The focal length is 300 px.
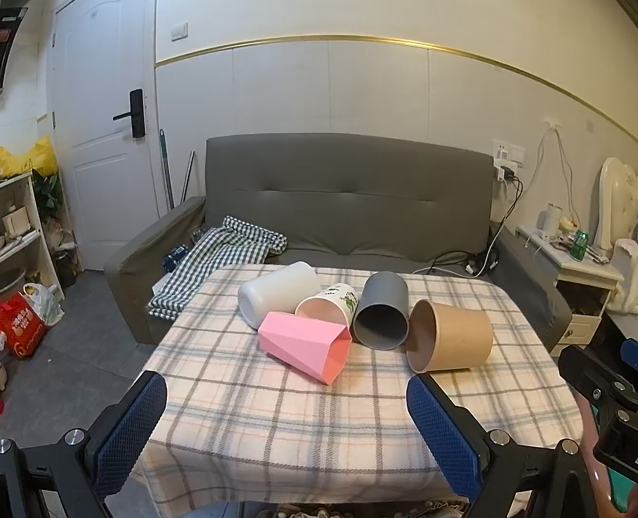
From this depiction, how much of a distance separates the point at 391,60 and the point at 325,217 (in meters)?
0.71

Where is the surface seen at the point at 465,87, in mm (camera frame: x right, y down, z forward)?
(608, -706, 946)

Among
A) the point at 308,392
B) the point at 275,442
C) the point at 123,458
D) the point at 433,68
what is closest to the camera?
the point at 123,458

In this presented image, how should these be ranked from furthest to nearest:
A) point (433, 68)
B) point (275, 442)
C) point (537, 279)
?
point (433, 68), point (537, 279), point (275, 442)

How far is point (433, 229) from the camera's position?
1058mm

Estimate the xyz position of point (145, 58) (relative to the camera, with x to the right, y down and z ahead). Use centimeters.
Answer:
(-78.4, -100.8, 99.7)

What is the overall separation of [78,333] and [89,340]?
122 mm

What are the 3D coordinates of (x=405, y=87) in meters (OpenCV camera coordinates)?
(0.354, -0.682, 0.990)

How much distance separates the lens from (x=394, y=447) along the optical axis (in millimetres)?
234

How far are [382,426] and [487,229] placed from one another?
102.4 cm

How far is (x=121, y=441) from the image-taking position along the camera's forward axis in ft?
0.20

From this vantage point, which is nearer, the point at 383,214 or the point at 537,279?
the point at 537,279

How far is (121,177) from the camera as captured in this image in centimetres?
126.9

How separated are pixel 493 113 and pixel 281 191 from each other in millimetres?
958

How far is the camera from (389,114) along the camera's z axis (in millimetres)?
1047

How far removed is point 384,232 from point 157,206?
1.10m

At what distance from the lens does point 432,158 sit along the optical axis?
1.00m

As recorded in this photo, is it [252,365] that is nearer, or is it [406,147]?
[252,365]

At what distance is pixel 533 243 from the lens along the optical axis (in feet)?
3.30

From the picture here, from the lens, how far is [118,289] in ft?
2.43

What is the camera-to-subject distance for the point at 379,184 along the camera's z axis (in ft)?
3.43

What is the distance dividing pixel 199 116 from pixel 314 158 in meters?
0.56
